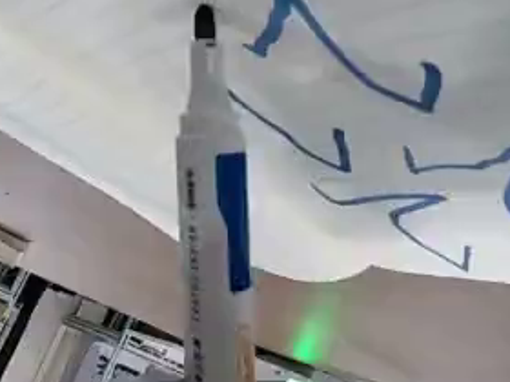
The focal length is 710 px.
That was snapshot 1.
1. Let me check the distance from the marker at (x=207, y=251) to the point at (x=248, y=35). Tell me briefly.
I'd say 46 mm.
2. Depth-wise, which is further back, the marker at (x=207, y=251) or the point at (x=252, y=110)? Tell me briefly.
That's the point at (x=252, y=110).
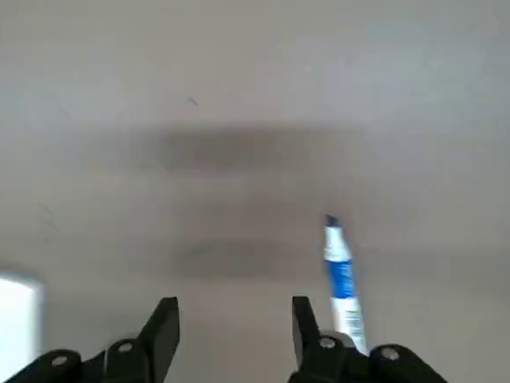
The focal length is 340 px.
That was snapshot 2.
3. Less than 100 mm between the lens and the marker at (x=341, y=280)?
No
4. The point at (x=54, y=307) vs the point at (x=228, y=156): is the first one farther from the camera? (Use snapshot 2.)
Yes
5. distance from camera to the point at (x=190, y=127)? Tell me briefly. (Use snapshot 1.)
Estimated at 129 mm.
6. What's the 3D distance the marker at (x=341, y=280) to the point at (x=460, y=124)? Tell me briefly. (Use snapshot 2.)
Roughly 130 mm.
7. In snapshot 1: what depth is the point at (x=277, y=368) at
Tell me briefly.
It's about 898 mm away.
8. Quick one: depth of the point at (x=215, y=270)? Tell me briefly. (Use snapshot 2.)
Approximately 263 mm.
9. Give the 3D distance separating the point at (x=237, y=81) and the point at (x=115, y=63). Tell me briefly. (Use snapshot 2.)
About 92 mm, straight-line.
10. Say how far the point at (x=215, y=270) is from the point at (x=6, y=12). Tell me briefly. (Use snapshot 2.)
They're about 250 mm apart.
